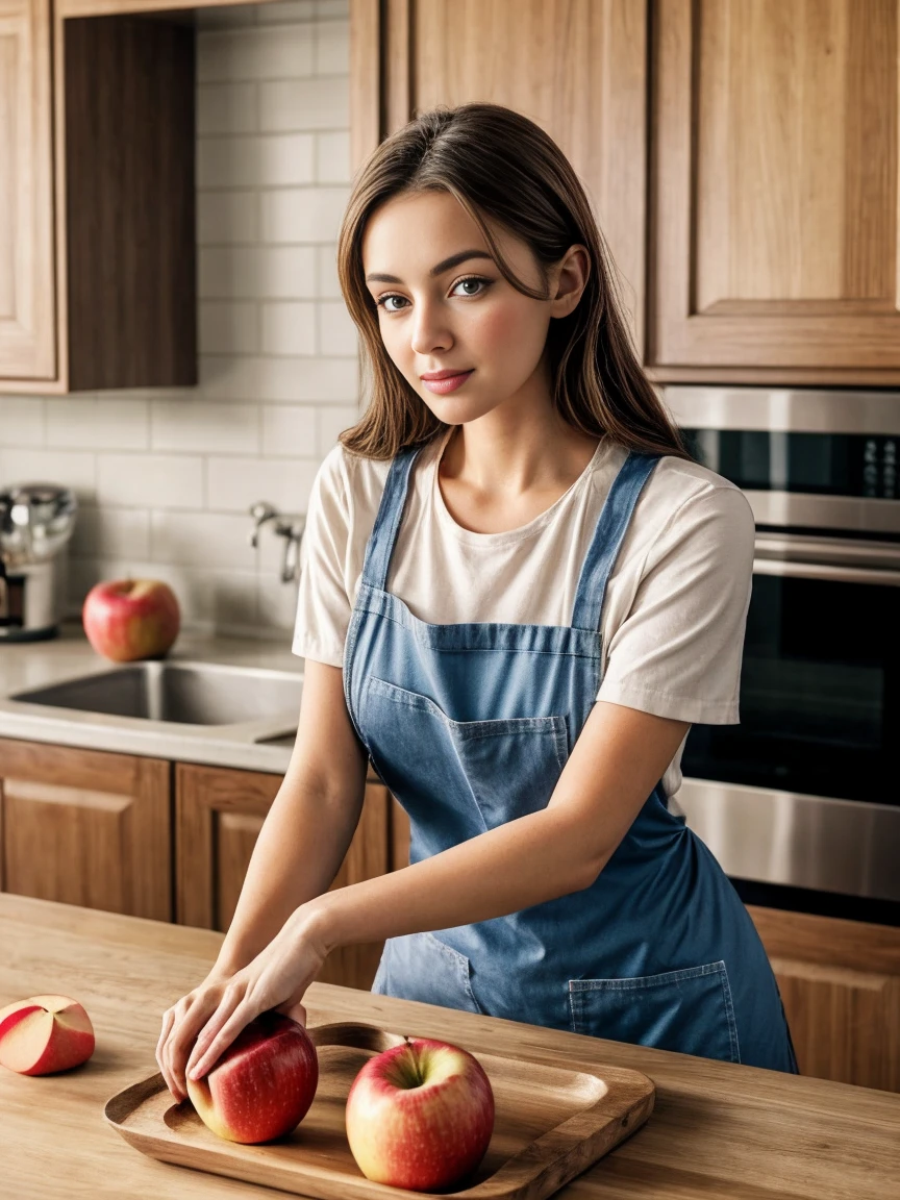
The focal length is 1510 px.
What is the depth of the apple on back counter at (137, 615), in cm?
301.8
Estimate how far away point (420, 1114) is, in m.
1.015
